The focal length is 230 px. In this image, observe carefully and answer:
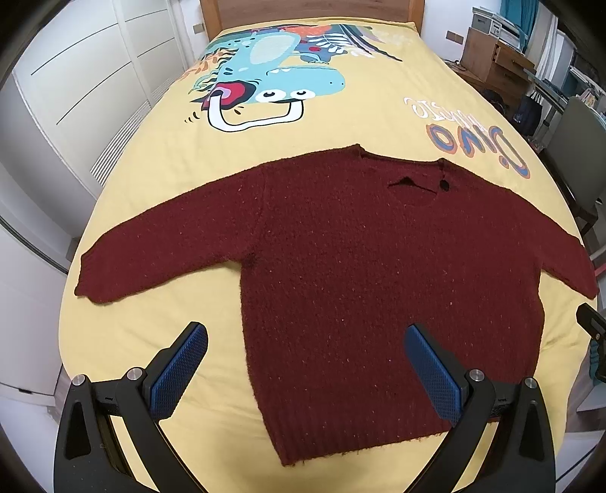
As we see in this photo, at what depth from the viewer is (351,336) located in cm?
27.8

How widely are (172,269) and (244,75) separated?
743 millimetres

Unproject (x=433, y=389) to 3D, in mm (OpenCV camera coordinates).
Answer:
(52, 54, 72)

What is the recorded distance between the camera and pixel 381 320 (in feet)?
0.926

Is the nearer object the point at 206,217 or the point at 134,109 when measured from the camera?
the point at 206,217

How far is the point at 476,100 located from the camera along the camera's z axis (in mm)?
594

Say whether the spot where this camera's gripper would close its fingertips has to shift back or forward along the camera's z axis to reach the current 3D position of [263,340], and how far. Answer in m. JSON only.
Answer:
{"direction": "forward", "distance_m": 0.152}

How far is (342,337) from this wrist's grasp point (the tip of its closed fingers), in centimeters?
17.0

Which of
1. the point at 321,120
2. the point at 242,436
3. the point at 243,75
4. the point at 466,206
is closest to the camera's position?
the point at 242,436

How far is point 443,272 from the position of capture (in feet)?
0.979

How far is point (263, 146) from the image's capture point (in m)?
0.438

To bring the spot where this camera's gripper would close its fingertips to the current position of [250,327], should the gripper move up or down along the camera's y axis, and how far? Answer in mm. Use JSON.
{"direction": "down", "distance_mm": 59}

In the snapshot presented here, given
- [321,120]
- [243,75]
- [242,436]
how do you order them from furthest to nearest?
[243,75]
[321,120]
[242,436]

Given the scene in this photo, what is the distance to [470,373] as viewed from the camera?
6.3 cm

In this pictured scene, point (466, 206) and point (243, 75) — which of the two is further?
point (243, 75)

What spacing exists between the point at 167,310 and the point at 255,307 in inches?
5.92

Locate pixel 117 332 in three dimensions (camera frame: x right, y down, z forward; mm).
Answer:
(-336, 137, 299)

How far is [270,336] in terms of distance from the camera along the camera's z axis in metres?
0.285

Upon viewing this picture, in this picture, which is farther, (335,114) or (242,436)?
(335,114)

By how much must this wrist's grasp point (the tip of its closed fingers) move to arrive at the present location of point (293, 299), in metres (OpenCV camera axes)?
(-0.015, 0.022, 0.171)

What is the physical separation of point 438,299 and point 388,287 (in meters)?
0.077

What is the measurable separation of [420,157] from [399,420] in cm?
46.2

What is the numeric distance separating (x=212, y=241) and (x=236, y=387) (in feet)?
0.707

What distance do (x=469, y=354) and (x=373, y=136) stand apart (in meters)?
0.444

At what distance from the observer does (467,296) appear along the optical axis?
0.917 ft

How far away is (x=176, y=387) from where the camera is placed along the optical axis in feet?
0.238

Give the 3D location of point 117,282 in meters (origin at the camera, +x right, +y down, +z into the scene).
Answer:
(-0.355, 0.051, 0.333)
